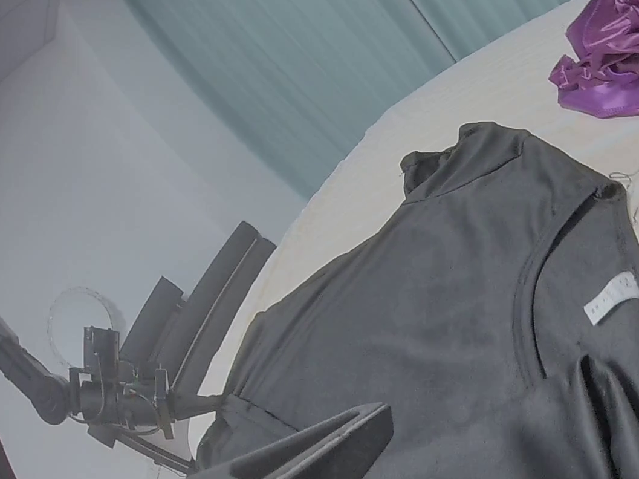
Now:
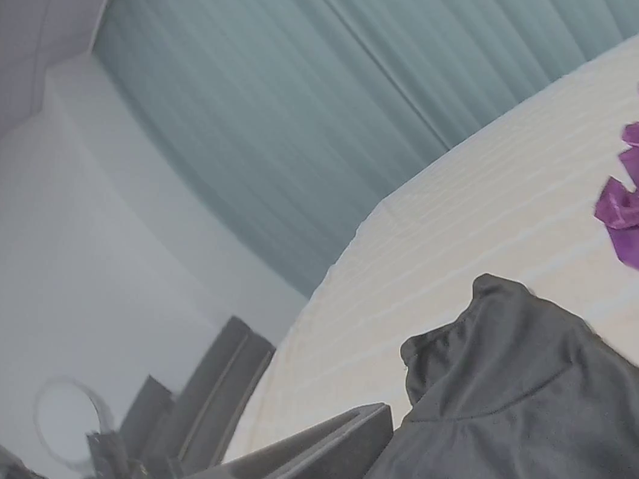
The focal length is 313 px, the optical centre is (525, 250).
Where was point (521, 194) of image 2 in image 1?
[509, 81]
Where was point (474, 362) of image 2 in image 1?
[452, 167]
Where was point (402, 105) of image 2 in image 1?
[416, 20]
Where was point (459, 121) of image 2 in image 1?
[470, 40]
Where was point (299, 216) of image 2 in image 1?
[310, 125]
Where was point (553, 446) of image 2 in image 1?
[491, 192]
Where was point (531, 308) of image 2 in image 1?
[496, 131]
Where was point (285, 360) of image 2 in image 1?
[300, 228]
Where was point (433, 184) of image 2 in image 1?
[440, 88]
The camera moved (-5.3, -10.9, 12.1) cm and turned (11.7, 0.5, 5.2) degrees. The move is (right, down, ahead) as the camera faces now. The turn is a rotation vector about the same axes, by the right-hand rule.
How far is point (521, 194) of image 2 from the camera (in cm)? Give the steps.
Same point in image 1: (509, 81)
Lens distortion: too large to triangulate
Depth by eye ≈ 47.3 cm
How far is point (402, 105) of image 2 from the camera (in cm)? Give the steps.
Same point in image 1: (416, 20)
Lens distortion: too large to triangulate
Depth by eye ≈ 136.6 cm
